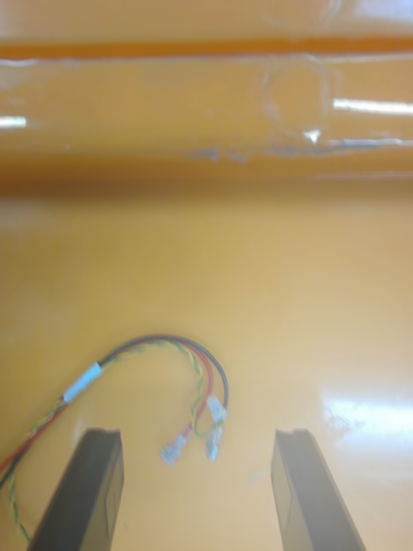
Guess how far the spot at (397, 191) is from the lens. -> 12.5 cm
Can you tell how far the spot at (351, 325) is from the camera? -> 14.0 cm
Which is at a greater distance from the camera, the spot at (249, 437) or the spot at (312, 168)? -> The spot at (249, 437)
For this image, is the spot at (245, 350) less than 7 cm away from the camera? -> Nope
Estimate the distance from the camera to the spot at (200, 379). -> 14.7 cm
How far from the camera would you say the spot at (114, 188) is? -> 12.8 cm
